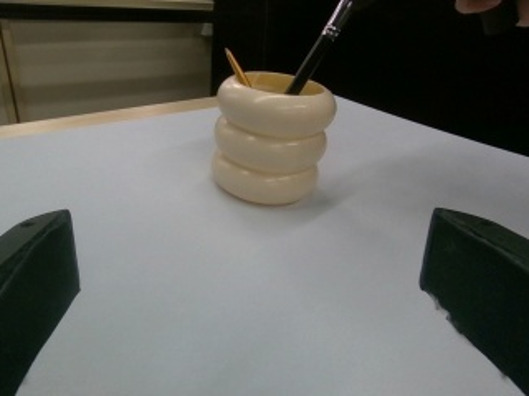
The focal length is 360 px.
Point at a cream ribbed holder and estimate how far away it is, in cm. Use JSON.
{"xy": [273, 124], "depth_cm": 27.9}
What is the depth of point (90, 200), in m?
0.305
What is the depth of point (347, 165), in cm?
41.5
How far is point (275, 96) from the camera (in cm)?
27.5
